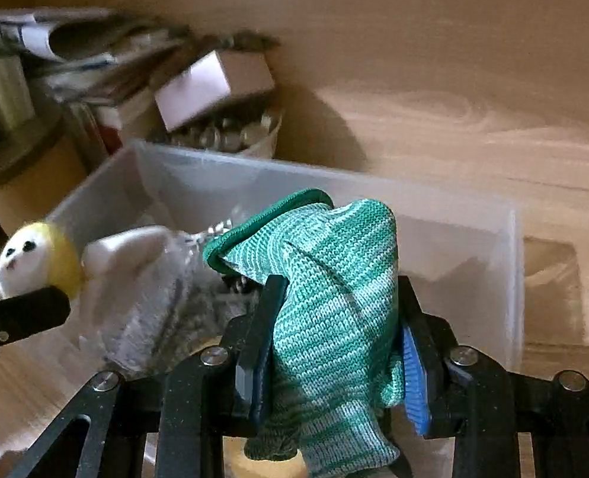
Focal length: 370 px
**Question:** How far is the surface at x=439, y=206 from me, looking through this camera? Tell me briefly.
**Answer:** The distance from the camera to the surface at x=439, y=206 is 169 millimetres.

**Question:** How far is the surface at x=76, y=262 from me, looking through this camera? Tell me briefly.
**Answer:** The distance from the camera to the surface at x=76, y=262 is 159 millimetres.

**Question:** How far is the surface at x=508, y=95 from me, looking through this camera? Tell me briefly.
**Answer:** The distance from the camera to the surface at x=508, y=95 is 221 millimetres.

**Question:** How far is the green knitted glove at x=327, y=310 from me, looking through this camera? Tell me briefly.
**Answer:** The distance from the camera to the green knitted glove at x=327, y=310 is 92 millimetres.

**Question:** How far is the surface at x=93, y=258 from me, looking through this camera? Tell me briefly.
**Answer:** The distance from the camera to the surface at x=93, y=258 is 166 millimetres.

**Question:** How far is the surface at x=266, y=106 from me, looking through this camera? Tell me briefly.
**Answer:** The distance from the camera to the surface at x=266, y=106 is 279 millimetres.

